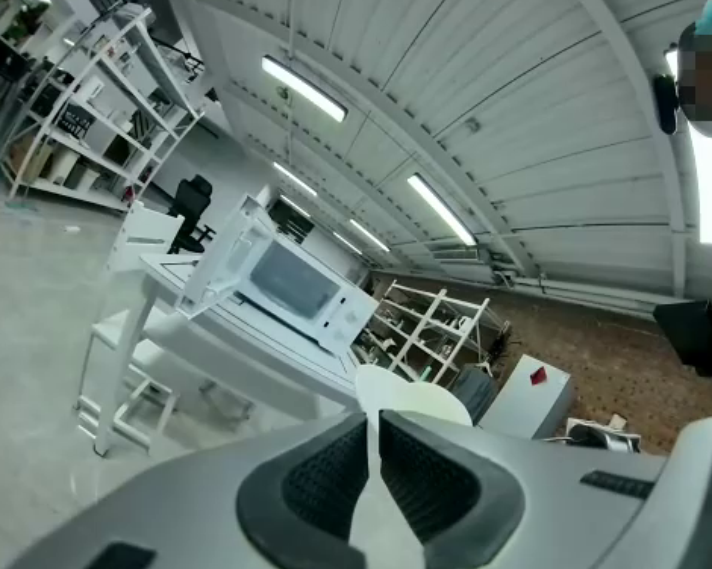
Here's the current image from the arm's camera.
Between the white microwave at (291, 283) and the spot at (502, 232), which is at greater depth?
The spot at (502, 232) is more distant.
Find the distance between the spot at (314, 189) and the camera. Round it.
It's roughly 4.5 m from the lens.
please estimate depth for the spot at (449, 133)
Round it.
That's 2.0 m.
How far away does the spot at (296, 398) sit from the point where this was shot? Round it.
The spot at (296, 398) sits about 0.7 m away.
What depth would a depth sensor at the camera report for the spot at (577, 310)? Round it.
Roughly 2.1 m.
Is the spot at (317, 136) more than 2 m from where the picture was taken? (Y/N)
Y
How far from the white microwave at (291, 283) is the spot at (317, 136)? Round it.
Estimated: 3.6 m.
How far into the scene is the spot at (380, 264), counting from the camera? Round it.
Roughly 4.9 m.
